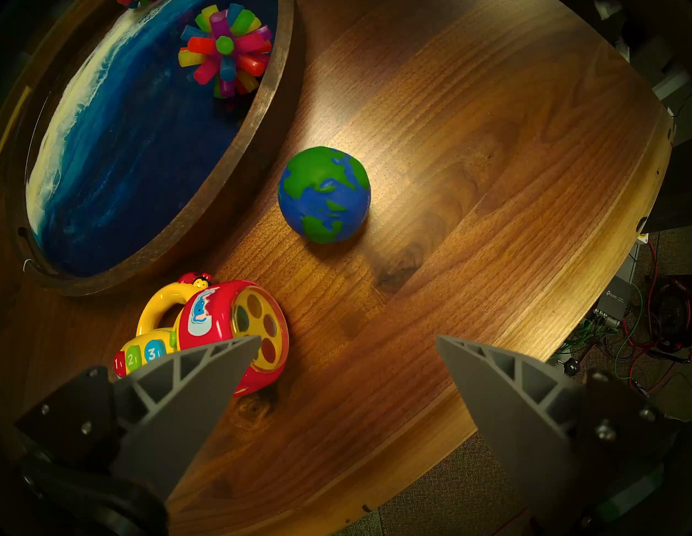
At what distance from the camera does the spot at pixel (186, 220) appear, in cm? 18 cm
Which of the spot at pixel (426, 458) and the flashlight toy near (223, 329) is at the greater distance from the camera? The spot at pixel (426, 458)
what is distance of the spiky ball near (227, 50) to the camera
In cm, please. 16 cm
Is the spot at pixel (355, 402) further away from the camera than the globe ball near (323, 195)? Yes
The globe ball near (323, 195) to the flashlight toy near (223, 329), how far, in cm? 10 cm
